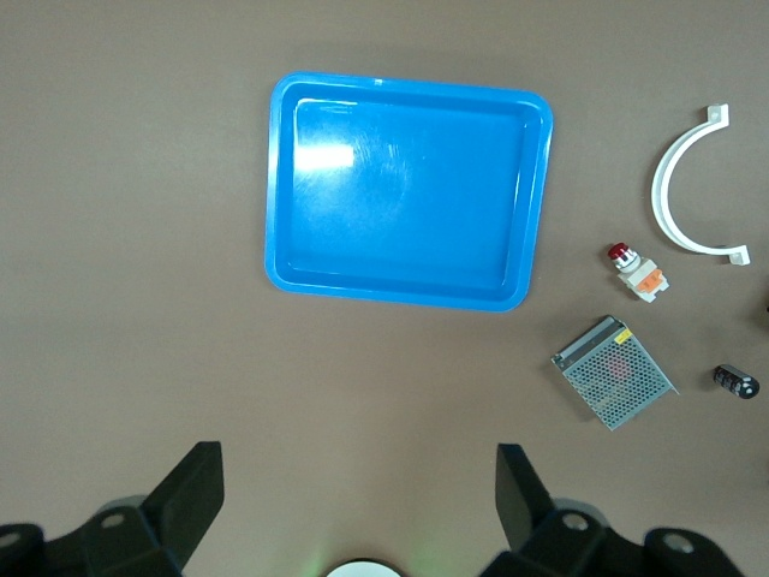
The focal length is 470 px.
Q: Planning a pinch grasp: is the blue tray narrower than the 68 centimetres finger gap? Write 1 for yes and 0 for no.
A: 1
